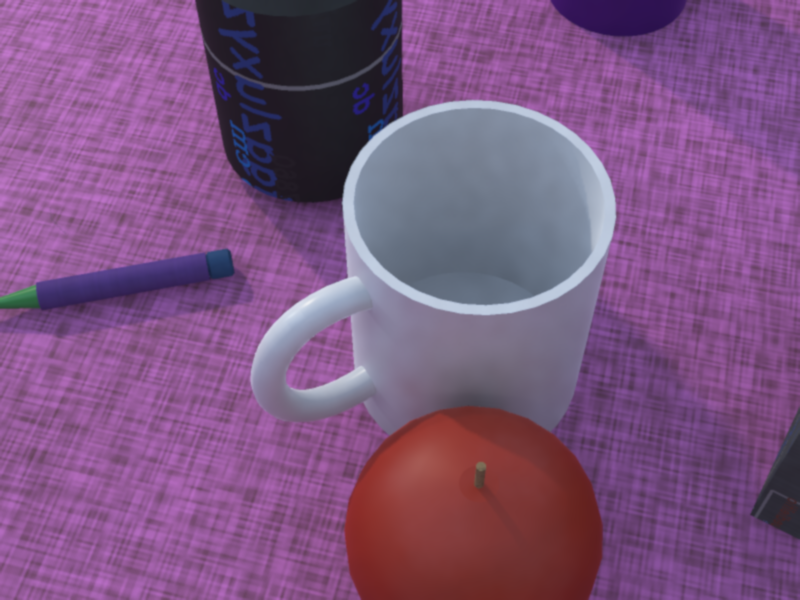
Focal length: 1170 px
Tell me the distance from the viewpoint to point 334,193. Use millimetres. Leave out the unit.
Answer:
423
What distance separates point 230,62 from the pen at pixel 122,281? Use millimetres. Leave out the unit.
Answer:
85
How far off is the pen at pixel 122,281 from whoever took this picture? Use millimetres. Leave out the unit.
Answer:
403
